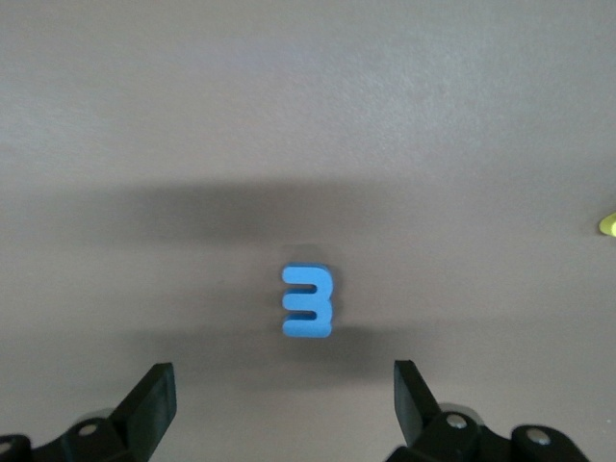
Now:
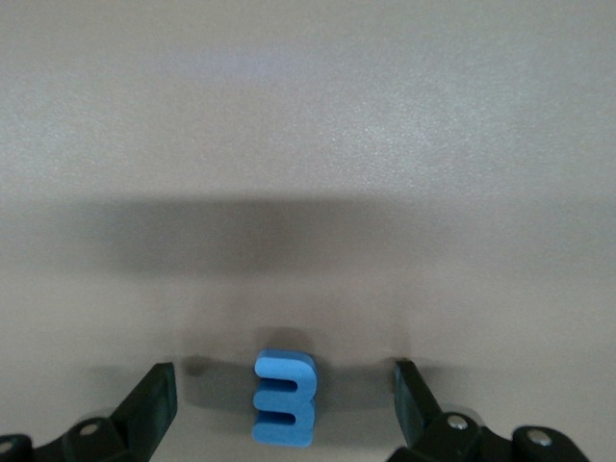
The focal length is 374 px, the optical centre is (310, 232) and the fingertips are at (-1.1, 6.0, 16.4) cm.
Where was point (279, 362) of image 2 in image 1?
[302, 269]
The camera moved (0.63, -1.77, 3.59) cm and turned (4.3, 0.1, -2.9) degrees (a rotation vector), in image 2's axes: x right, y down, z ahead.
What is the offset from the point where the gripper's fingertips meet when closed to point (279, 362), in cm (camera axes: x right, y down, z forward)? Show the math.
Match in image 1: (302, 269)
Lens distortion: small
Without the rotation = (302, 269) rotated by (-4.3, -0.1, 2.9) degrees = (299, 297)
Shift in y = 297 - 362 = -65 px
Pixels from centre = 297 - 232 = 65 px
Depth = (focal length × move down - pixels from centre × move ahead) / shift = (374 × (-1.77) - 65 × 3.59) / (-65) = (-661.98 - 233.35) / (-65) = -895.33 / (-65) = 13.8 cm
Right of the camera = (x - centre x) × depth / focal length = (279 - 310) × 13.8 / 374 = -1.1 cm
Down from the camera = (y - centre y) × depth / focal length = (362 - 232) × 13.8 / 374 = 4.8 cm
From the fingertips = (right, down, depth) - fingertips = (-1.1, 4.8, 13.8) - (-1.1, 6.0, 16.4) = (0.0, -1.2, -2.6) cm
Between the fingers? maybe
